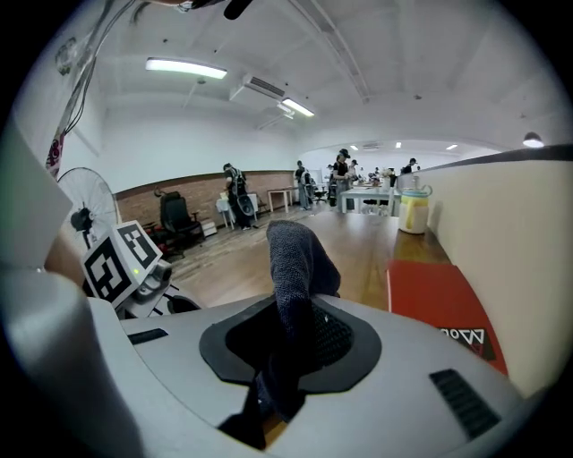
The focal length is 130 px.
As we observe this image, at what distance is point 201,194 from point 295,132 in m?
4.03

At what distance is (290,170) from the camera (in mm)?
4840

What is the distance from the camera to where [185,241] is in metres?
2.37

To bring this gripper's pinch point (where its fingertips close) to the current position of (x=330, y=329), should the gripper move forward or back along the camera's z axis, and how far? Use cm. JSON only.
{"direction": "back", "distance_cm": 3.8}

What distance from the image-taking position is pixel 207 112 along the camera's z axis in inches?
91.77

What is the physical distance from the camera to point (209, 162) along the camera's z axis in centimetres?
271.1

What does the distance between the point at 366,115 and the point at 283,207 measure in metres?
4.08

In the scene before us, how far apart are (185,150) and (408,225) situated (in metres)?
3.72

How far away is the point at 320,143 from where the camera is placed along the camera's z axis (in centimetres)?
426.9

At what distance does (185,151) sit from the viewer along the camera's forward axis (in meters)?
2.25

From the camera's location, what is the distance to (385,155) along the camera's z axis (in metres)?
3.95

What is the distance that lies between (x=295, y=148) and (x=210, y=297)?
18.444 ft

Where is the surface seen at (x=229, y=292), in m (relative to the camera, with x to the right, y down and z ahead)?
(-0.136, 0.142, 0.255)

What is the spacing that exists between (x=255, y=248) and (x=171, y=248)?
9.245ft

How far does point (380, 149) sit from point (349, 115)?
166.9 centimetres

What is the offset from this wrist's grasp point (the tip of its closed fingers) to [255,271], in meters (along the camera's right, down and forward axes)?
(-0.089, 0.061, 0.219)

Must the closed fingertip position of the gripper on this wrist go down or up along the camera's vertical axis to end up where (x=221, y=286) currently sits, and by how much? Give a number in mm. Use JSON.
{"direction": "down", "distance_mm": 85}

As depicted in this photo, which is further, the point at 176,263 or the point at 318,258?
the point at 176,263

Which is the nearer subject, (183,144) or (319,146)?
(183,144)

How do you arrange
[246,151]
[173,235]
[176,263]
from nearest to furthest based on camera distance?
[176,263]
[173,235]
[246,151]

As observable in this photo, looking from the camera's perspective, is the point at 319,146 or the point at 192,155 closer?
the point at 192,155

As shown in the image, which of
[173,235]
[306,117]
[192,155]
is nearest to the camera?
[173,235]

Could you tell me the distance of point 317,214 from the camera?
82.8 cm

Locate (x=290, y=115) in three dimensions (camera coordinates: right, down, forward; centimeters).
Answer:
(-7.8, -295.3, 299.3)

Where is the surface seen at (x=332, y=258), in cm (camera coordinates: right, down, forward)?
(10.5, 8.7, 34.9)

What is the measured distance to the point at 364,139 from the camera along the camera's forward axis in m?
3.46

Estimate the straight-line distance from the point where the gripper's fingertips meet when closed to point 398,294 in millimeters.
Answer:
190
